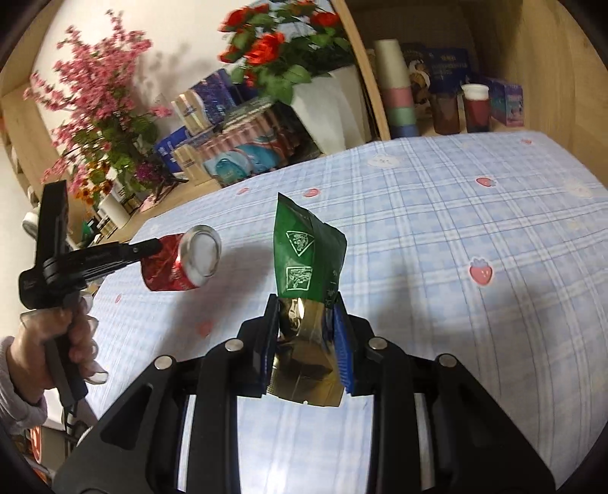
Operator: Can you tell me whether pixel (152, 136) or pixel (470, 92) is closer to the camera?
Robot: Pixel (470, 92)
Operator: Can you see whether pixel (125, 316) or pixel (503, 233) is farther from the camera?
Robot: Pixel (125, 316)
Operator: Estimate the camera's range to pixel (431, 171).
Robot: About 299mm
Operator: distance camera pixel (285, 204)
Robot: About 125mm
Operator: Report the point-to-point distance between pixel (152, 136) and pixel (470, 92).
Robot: About 1209mm
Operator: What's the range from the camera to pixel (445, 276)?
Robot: About 184mm
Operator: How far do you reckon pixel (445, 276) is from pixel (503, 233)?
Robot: About 93mm
